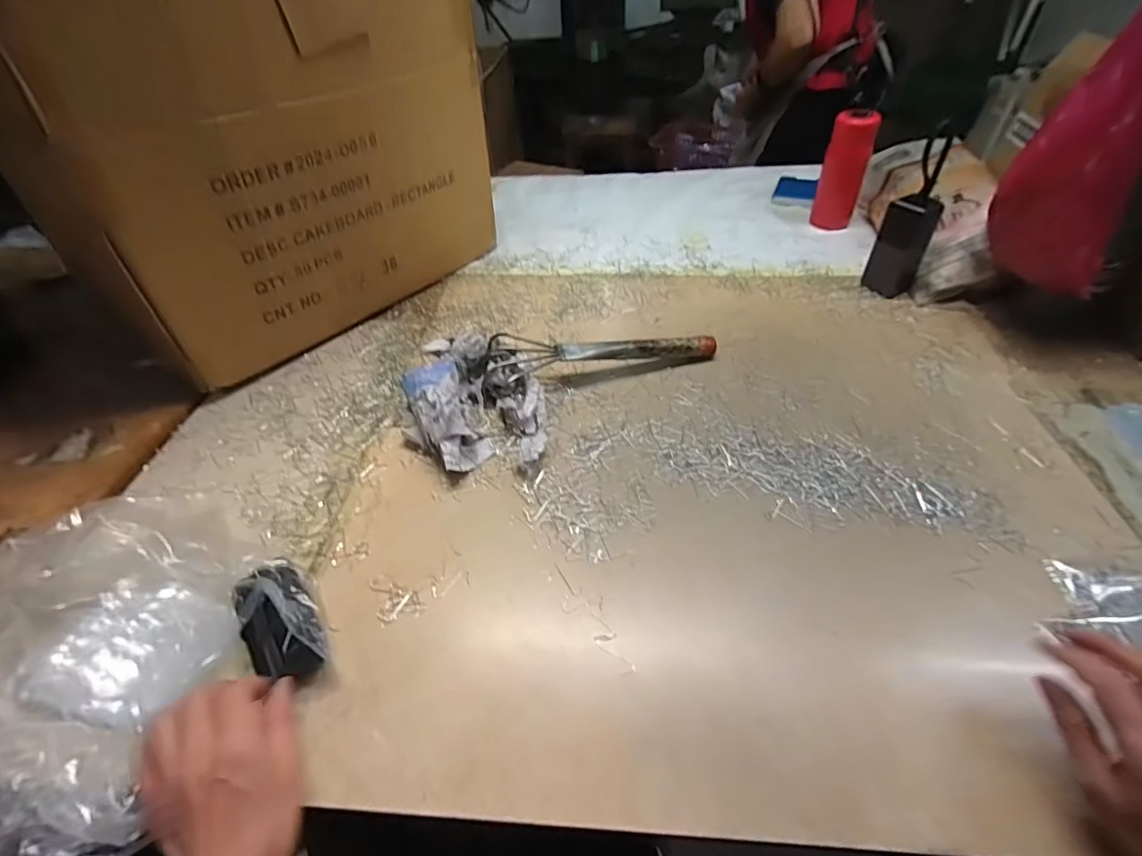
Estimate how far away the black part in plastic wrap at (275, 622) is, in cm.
42.7
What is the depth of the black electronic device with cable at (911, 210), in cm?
73.0
